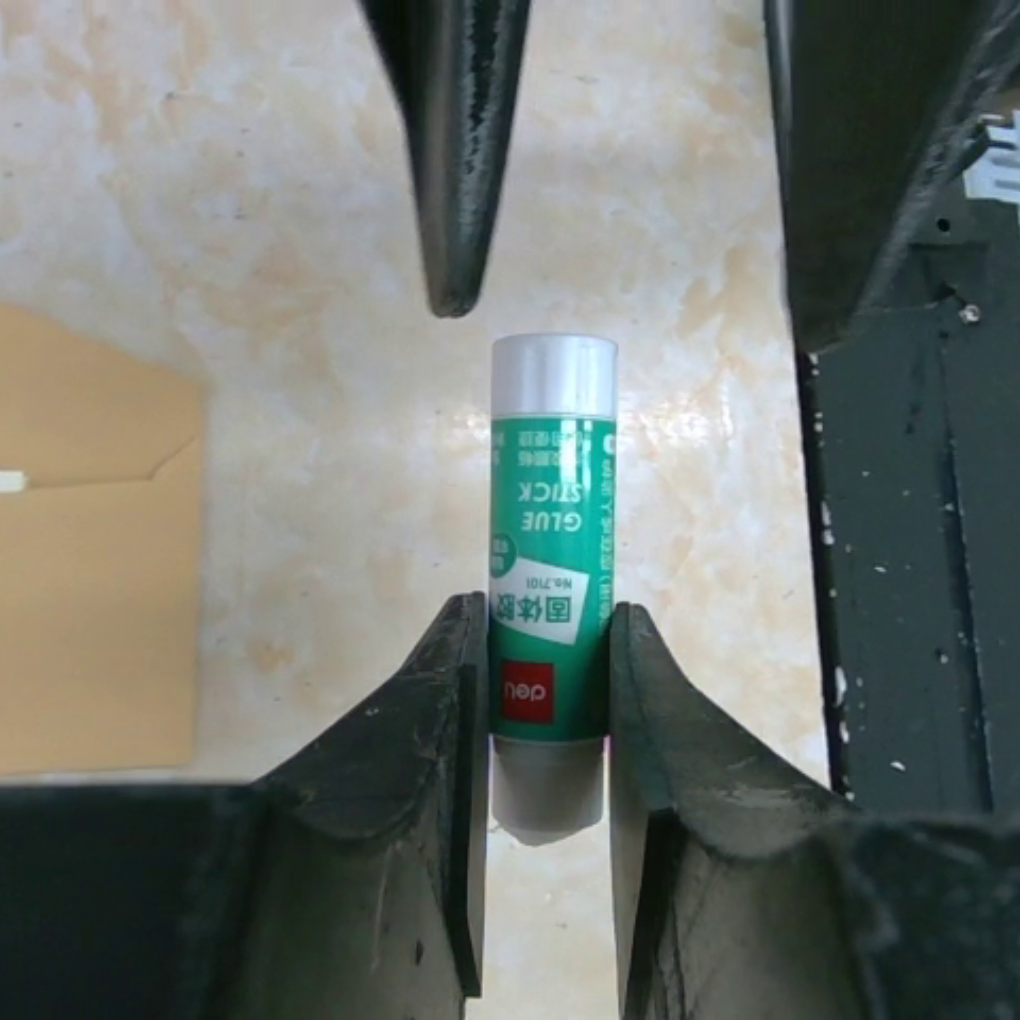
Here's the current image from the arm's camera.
I'm curious how wide the green glue stick located at (549, 366) is.
=> 18 millimetres
How long is the green glue stick located at (549, 366), measured along its longest visible side?
=> 74 millimetres
